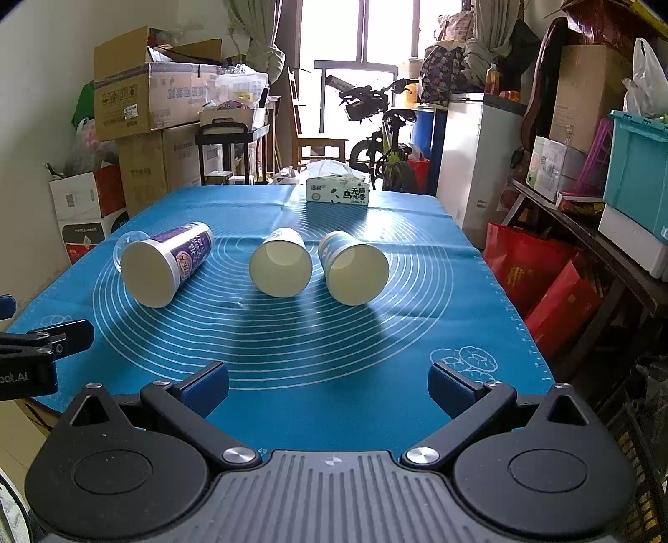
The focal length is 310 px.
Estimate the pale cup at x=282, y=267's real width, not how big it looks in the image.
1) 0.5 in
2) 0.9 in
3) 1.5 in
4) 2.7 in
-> 4) 2.7 in
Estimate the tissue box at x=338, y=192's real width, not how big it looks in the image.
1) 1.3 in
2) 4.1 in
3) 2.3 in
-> 3) 2.3 in
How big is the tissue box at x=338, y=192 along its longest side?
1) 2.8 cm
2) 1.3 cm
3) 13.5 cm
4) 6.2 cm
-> 3) 13.5 cm
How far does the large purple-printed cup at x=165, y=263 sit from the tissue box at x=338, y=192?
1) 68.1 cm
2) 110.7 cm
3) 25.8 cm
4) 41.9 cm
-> 4) 41.9 cm
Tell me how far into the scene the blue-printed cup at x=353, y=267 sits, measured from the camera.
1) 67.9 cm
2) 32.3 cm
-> 2) 32.3 cm
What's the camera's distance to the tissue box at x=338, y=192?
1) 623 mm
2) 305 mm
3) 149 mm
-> 1) 623 mm
